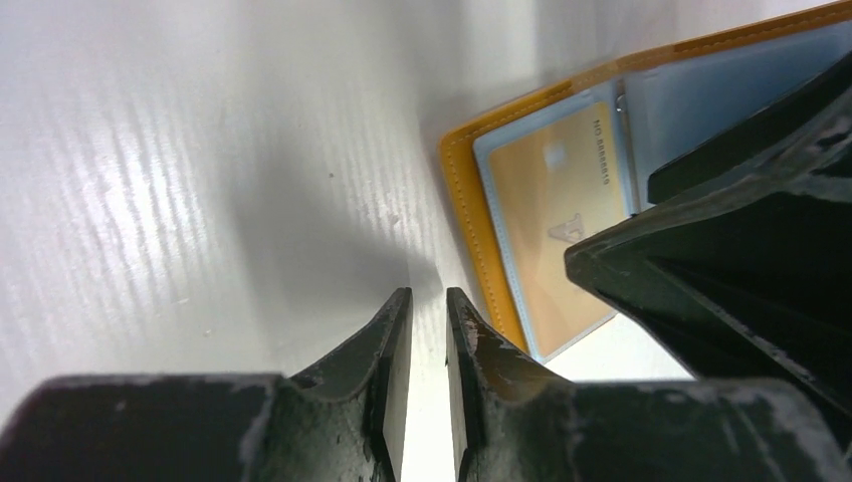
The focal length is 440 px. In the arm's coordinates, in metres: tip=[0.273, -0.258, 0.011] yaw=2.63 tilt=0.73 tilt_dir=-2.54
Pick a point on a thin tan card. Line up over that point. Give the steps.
Thin tan card: at (555, 168)
Where the gripper would land: (422, 292)
Gap right in the image ≈ 0.047 m
Gap up in the image ≈ 0.043 m
Image right, in the arm's axes = (cos(yaw), sin(yaw)) = (cos(2.63), sin(2.63)) = (-0.872, 0.490)
Image up, in the arm's axes = (-sin(yaw), cos(yaw)) = (-0.490, -0.872)
Move = gap right * image right + gap up * image up = 0.047 * (-0.872, 0.490) + 0.043 * (-0.490, -0.872) = (-0.062, -0.014) m
Goal = tip + move = (0.273, -0.258) + (-0.062, -0.014) = (0.211, -0.272) m
Length of the move = sqrt((-0.062)^2 + (-0.014)^2) = 0.064 m
Lined up to begin with (within 0.02 m)? 0.064 >= 0.02, so no
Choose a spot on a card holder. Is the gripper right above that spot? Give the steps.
Card holder: at (678, 90)
Where the gripper would land: (422, 292)
Gap right in the image ≈ 0.081 m
Gap up in the image ≈ 0.068 m
Image right, in the arm's axes = (cos(yaw), sin(yaw)) = (cos(2.63), sin(2.63)) = (-0.872, 0.490)
Image up, in the arm's axes = (-sin(yaw), cos(yaw)) = (-0.490, -0.872)
Move = gap right * image right + gap up * image up = 0.081 * (-0.872, 0.490) + 0.068 * (-0.490, -0.872) = (-0.104, -0.020) m
Goal = tip + move = (0.273, -0.258) + (-0.104, -0.020) = (0.169, -0.278) m
Length of the move = sqrt((-0.104)^2 + (-0.020)^2) = 0.106 m
Lined up (within 0.02 m)? 0.106 >= 0.02, so no
